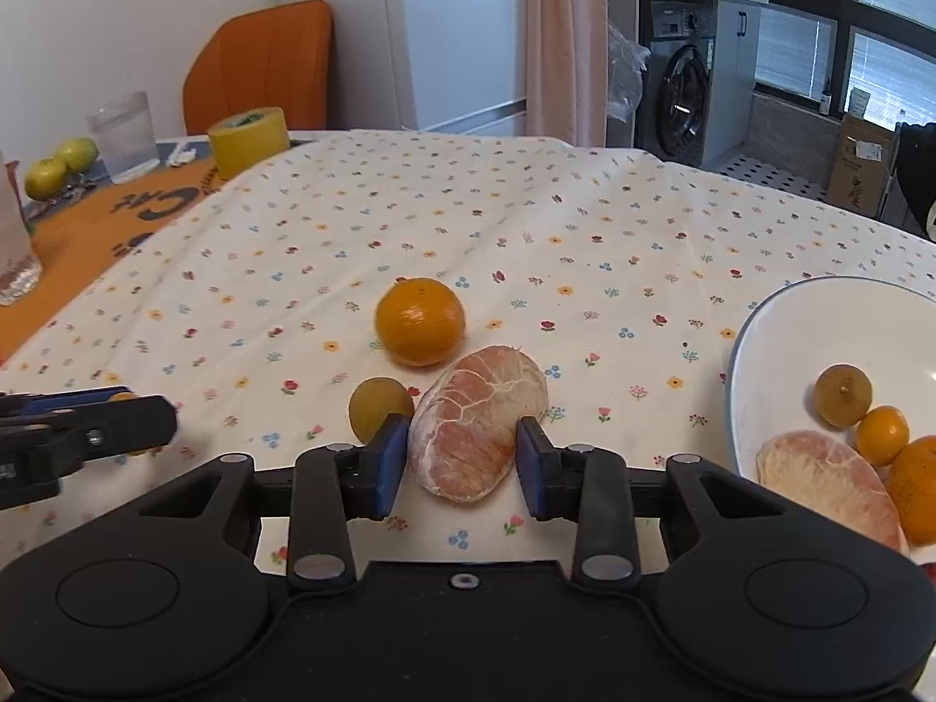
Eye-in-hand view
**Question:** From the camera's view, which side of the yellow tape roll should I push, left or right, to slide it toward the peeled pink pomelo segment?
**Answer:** left

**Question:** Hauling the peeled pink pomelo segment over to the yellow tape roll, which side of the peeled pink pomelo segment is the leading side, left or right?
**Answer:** left

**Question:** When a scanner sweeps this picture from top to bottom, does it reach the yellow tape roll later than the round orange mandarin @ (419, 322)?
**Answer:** no

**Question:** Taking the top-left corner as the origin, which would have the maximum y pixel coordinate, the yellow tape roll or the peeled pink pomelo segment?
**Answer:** the peeled pink pomelo segment

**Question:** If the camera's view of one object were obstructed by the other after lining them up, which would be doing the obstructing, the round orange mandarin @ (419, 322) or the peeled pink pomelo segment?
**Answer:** the peeled pink pomelo segment

